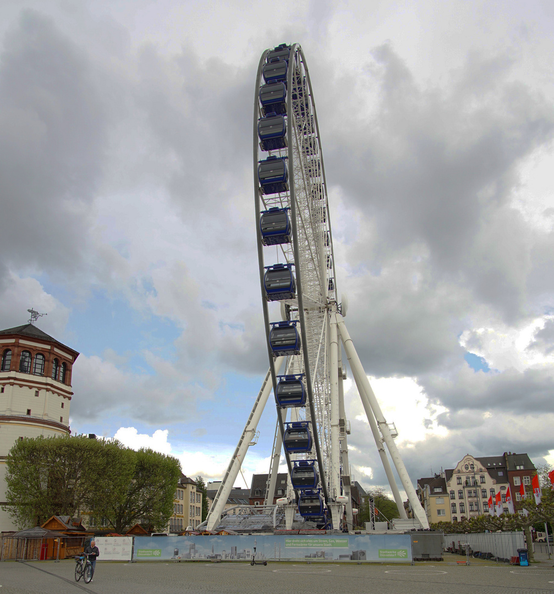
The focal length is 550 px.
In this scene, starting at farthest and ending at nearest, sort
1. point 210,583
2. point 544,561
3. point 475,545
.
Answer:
point 475,545 > point 544,561 > point 210,583

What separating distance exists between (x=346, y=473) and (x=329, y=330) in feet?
45.8

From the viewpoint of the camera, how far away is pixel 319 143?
153 ft

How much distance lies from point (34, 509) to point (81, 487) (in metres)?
4.16

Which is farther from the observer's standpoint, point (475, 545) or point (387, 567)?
point (475, 545)

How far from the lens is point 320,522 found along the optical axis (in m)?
41.7

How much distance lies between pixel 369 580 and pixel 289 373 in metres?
29.1

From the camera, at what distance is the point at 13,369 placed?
57156 mm

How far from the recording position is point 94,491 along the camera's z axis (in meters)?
49.0

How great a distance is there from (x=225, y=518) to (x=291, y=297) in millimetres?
20703

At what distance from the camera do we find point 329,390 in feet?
146

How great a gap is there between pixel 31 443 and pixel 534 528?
2631 inches

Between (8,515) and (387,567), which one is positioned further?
(8,515)

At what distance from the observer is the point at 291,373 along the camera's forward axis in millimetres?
48625

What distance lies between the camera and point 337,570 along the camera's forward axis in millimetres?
24703

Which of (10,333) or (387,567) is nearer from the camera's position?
(387,567)

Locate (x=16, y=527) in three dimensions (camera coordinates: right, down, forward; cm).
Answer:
(-2451, 2174, 5184)

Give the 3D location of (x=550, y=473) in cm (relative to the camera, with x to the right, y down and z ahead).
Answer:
(1610, 1036, 3234)

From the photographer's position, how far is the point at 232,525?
44.5 metres

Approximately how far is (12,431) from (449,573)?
1815 inches

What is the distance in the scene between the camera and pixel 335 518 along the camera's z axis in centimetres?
4003

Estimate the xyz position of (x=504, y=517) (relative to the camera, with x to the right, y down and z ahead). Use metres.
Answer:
(18.54, 17.98, 44.81)

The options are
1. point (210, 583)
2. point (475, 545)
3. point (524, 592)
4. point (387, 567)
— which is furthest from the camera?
point (475, 545)
